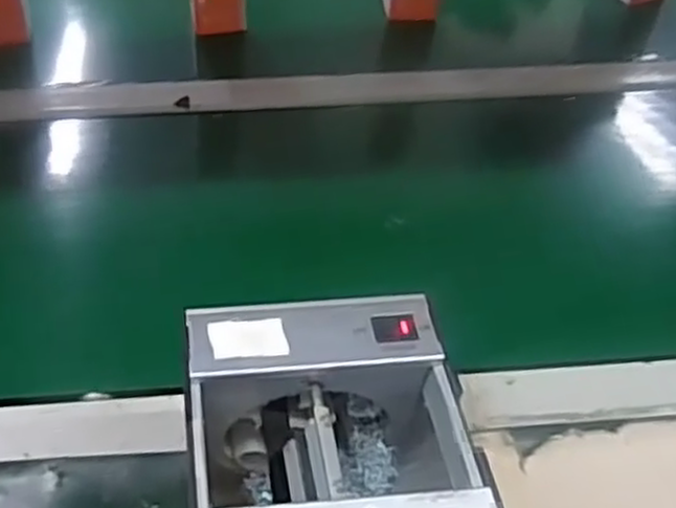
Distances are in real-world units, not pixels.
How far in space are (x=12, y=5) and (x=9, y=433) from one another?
0.460m

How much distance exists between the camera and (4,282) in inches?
54.20

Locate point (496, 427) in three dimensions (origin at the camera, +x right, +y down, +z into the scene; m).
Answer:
(0.094, 0.103, 0.529)

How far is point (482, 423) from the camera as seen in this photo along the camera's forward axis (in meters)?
0.533

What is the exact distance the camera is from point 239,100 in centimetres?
73.6

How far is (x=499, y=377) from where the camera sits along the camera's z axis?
562mm

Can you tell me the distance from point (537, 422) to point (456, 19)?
87.6 centimetres

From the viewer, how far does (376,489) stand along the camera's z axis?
1.437 ft

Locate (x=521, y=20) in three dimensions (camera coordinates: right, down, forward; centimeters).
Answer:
(28.0, -36.7, 122.7)

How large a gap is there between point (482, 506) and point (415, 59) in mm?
654

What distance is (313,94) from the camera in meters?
0.737

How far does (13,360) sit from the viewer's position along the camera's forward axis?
4.525 feet

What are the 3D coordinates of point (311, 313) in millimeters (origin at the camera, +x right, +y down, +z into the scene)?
(-15, 27, 394)

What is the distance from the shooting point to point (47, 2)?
97.6 cm

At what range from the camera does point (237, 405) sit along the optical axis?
0.407m
